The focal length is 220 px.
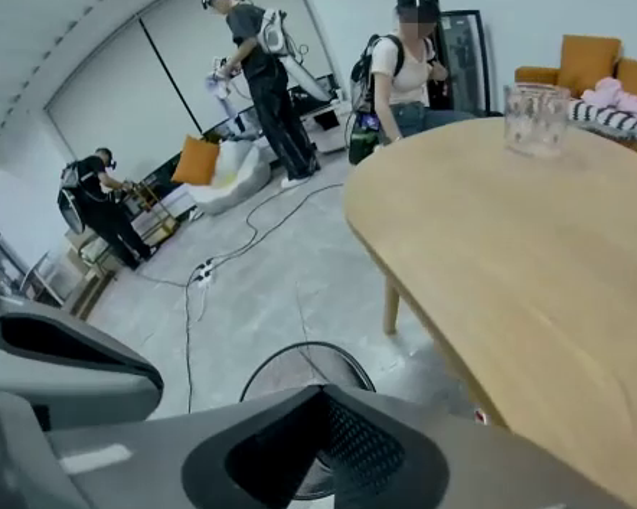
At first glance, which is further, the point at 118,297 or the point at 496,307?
the point at 118,297

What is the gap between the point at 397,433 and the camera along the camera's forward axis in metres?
0.058

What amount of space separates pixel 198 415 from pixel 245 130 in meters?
3.210

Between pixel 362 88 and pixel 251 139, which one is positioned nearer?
pixel 362 88

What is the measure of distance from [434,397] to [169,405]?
92.6 centimetres

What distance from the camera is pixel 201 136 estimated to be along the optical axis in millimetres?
2476

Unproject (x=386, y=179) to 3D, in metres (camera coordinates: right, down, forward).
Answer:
(0.087, -0.098, 0.273)

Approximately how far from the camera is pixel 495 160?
0.226 m

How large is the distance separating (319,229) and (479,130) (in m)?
0.880

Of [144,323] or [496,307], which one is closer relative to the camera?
[496,307]

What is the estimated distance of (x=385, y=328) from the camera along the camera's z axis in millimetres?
566

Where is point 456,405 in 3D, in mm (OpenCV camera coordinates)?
(312, 335, 376)

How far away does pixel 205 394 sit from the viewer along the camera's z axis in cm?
63.6

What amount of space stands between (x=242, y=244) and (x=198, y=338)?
2.196ft

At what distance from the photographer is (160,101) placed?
81.88 inches

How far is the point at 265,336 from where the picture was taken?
739 mm

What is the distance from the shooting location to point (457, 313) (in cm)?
11.3
